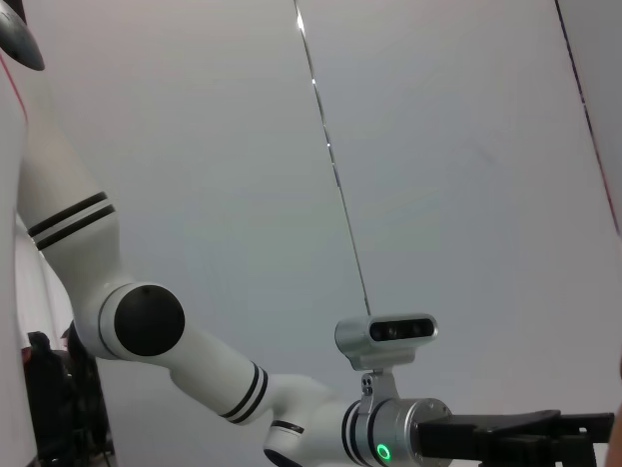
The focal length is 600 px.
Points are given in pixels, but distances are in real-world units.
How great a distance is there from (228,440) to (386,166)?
45.2cm

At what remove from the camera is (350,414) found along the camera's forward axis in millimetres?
548

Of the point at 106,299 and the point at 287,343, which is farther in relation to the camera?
the point at 287,343

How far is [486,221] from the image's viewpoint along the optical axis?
3.052 feet

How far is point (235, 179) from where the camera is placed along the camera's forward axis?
863 mm

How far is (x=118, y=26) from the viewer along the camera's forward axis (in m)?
0.86

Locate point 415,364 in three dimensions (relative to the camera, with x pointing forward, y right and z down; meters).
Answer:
(0.890, 0.154, 0.193)

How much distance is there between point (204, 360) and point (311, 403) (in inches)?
4.44

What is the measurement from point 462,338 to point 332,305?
0.21 meters

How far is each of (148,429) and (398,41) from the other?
0.67 meters

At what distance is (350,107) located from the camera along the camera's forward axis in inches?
35.71

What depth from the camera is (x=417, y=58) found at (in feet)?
3.06

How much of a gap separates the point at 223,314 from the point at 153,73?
35.2 centimetres

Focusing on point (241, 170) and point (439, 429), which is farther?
point (241, 170)

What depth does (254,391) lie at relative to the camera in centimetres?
58.0

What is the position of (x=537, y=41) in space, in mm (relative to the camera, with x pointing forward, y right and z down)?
(971, 362, -306)

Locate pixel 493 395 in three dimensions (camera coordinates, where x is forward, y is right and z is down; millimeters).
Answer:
(907, 274, 242)

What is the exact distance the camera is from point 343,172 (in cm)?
89.7

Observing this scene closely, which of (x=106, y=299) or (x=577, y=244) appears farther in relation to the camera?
(x=577, y=244)

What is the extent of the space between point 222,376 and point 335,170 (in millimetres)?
417

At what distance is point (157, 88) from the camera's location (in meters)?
0.86
